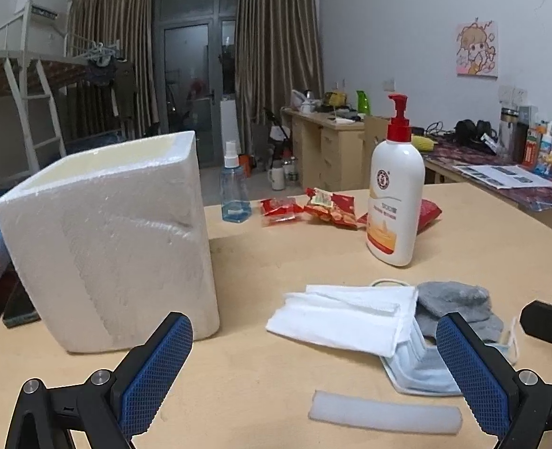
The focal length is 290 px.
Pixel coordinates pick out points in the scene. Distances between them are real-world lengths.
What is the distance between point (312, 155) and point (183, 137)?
7.611ft

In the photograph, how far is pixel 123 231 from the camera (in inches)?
7.37

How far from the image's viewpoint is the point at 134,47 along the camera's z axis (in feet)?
9.14

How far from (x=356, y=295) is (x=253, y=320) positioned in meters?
0.10

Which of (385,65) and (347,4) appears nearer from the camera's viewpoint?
(385,65)

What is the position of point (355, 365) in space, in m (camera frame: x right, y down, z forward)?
(0.062, 0.114, 0.209)

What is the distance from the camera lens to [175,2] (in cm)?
279.0

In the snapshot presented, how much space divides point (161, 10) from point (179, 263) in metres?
4.06

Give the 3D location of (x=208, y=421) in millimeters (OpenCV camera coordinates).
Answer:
(-53, 139, 172)

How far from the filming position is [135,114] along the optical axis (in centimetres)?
311.7

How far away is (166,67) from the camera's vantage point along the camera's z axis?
3158mm

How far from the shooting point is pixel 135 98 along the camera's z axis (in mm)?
3051

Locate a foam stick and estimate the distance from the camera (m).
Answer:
[385,413], 0.158 m

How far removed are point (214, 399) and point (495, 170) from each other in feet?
3.10

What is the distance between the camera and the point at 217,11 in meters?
2.96

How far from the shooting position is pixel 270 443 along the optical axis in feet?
0.51

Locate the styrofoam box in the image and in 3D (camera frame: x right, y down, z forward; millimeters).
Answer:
(113,241), at (-118, 11, 188)

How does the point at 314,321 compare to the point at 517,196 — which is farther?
the point at 517,196

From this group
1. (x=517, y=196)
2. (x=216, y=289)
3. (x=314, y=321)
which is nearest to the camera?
(x=314, y=321)
